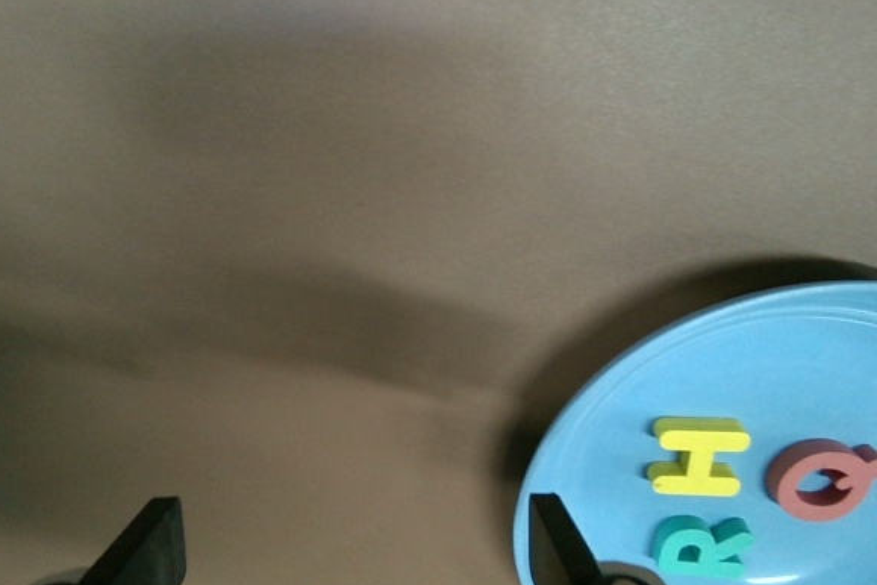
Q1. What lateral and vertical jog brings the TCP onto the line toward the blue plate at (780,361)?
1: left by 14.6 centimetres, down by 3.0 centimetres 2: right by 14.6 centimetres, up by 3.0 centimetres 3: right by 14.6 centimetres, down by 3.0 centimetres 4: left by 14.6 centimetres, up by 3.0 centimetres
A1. 2: right by 14.6 centimetres, up by 3.0 centimetres

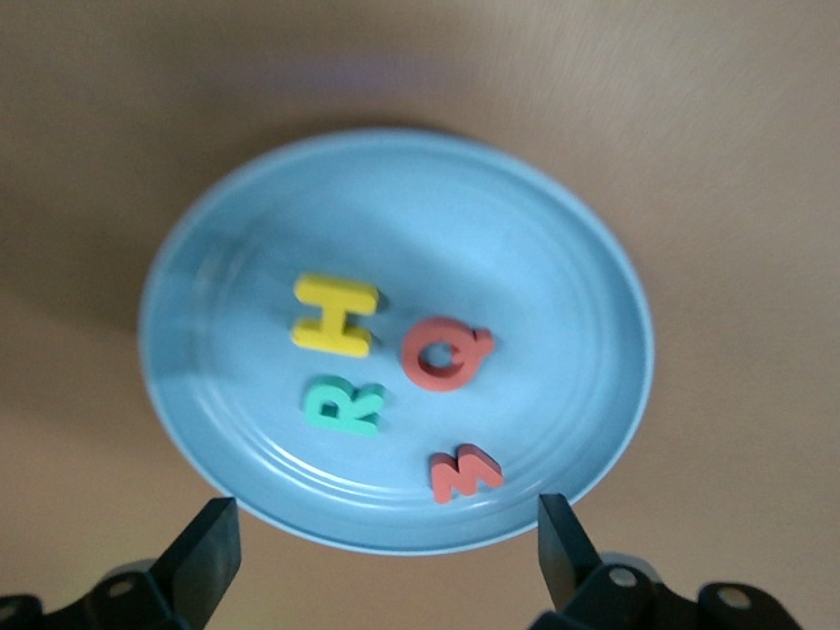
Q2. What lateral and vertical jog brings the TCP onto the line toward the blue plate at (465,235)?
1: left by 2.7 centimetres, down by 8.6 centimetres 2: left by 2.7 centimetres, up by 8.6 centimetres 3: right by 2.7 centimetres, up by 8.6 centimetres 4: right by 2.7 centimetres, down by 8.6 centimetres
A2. 3: right by 2.7 centimetres, up by 8.6 centimetres

